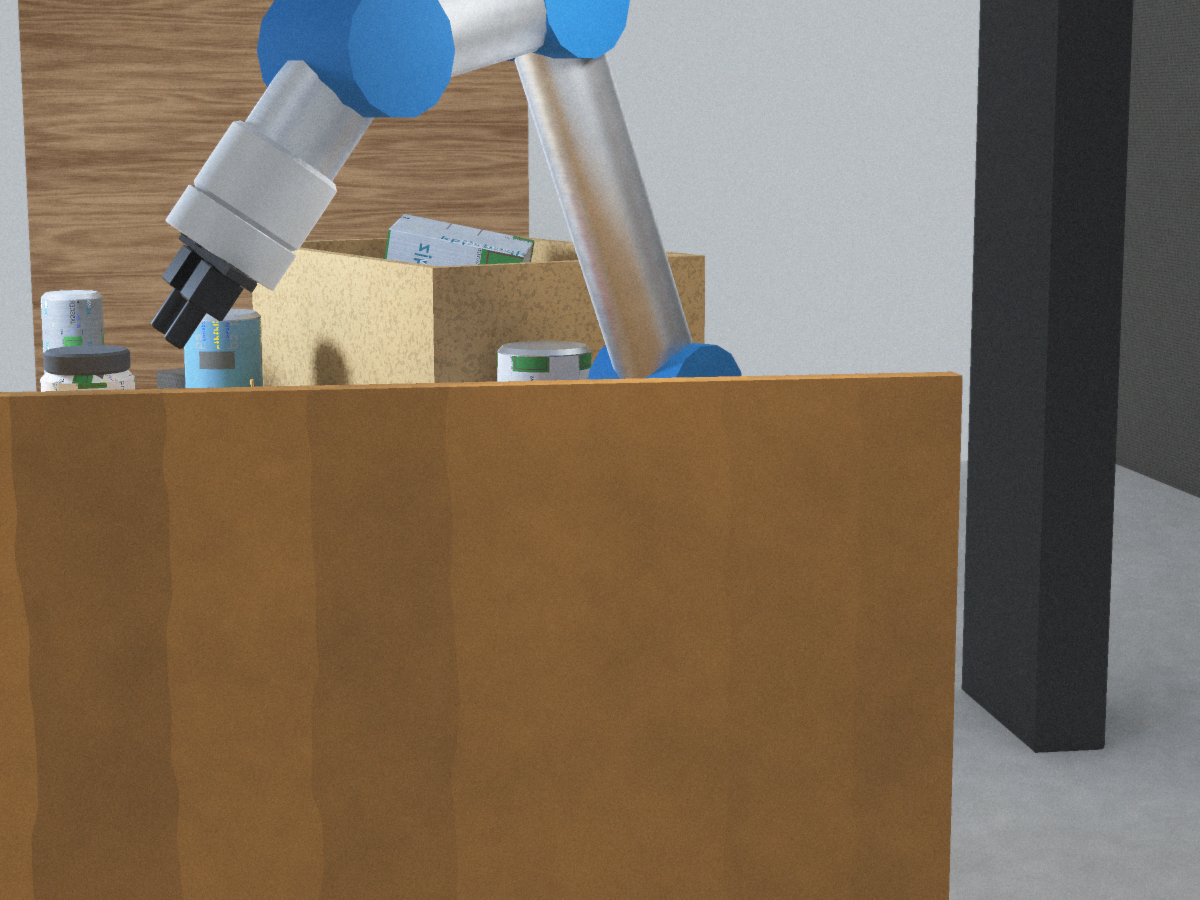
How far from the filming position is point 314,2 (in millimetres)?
1149

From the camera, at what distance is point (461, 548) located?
48.44 inches

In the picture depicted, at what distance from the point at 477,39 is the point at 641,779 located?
462mm

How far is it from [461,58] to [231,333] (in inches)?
22.98

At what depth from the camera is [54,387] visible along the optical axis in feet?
4.709

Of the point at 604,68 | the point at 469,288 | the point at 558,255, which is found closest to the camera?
the point at 604,68

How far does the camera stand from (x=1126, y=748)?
11.819ft

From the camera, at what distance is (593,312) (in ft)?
5.592

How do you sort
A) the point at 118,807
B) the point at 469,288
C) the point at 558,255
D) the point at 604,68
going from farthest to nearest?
the point at 558,255
the point at 469,288
the point at 604,68
the point at 118,807

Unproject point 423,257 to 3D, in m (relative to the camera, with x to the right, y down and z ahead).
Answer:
(-0.157, -0.172, 1.832)

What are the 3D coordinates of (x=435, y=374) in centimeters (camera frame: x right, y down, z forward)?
(-13.1, -6.0, 163.6)

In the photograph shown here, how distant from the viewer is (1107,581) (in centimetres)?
354.3

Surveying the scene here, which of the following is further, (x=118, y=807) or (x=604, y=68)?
(x=604, y=68)

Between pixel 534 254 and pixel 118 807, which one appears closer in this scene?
pixel 118 807

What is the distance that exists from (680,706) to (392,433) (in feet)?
0.808

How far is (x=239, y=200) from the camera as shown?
3.728ft

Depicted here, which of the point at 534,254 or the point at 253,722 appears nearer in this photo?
the point at 253,722

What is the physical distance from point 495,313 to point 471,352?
0.123 feet

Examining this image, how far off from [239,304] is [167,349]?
0.437ft

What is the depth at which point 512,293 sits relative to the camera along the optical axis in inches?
65.43

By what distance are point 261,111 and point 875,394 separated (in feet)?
1.323

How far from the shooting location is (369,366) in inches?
68.43

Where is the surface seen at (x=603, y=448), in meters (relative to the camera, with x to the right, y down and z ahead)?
(0.002, -0.001, 1.233)
